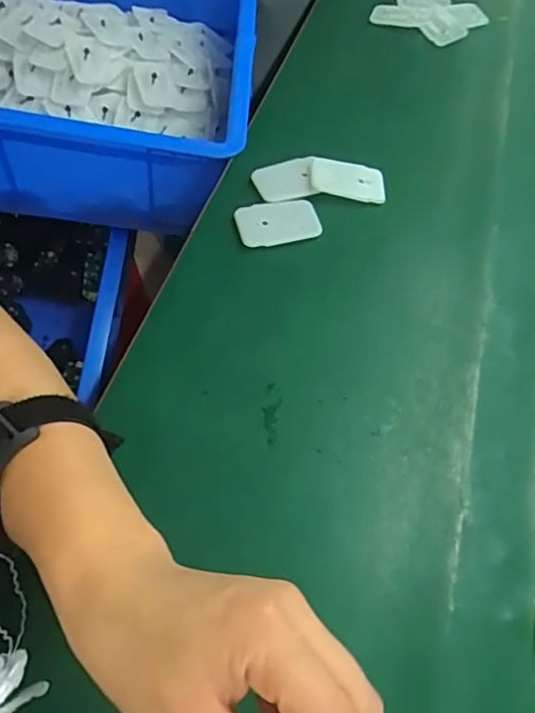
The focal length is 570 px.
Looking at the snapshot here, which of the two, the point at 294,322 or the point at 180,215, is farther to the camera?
the point at 180,215

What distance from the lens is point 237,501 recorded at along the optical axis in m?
0.369

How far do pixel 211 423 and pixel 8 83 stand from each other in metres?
0.476

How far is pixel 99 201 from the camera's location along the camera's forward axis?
1.917 ft

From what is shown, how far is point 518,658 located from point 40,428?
290 mm

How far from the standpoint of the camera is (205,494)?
372mm

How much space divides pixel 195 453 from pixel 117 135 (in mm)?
305

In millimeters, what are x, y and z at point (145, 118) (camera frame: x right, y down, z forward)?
(-138, -270, 629)

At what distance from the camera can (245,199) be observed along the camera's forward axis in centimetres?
48.5

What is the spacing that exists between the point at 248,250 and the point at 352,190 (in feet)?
0.364

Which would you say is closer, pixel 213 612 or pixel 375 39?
pixel 213 612

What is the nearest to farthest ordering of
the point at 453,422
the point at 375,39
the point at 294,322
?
the point at 453,422, the point at 294,322, the point at 375,39

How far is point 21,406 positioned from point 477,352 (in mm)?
312

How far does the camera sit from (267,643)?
19.6 cm

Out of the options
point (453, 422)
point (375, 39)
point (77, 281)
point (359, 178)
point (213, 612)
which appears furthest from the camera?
point (77, 281)

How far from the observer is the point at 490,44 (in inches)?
24.32

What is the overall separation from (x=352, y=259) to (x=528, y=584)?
0.862 ft

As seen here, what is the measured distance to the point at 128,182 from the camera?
559 millimetres

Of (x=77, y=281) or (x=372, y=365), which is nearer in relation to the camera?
(x=372, y=365)

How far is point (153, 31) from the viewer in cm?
66.6

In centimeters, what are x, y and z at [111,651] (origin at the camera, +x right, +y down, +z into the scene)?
(-5.6, 10.6, 21.3)

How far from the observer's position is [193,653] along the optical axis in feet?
0.652

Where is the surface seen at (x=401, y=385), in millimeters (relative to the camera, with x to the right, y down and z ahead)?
(97, 20, 409)
